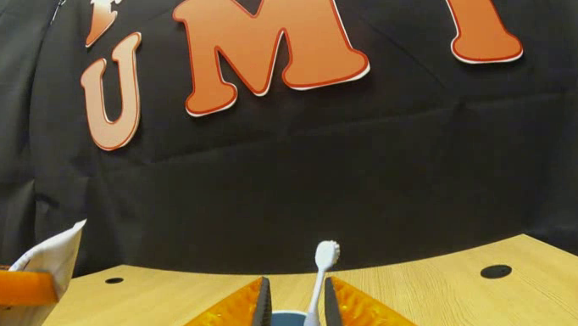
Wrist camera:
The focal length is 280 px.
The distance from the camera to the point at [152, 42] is 20.7 in.
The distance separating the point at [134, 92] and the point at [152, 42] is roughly 5.7 in.
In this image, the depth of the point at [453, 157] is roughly 16.3 in.
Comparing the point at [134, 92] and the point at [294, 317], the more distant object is the point at [134, 92].
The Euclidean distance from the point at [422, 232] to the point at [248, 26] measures 21.6 in.
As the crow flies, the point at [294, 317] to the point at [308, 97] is 15.0 in.
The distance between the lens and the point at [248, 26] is 17.9 in.
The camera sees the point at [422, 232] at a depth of 18.0 in.
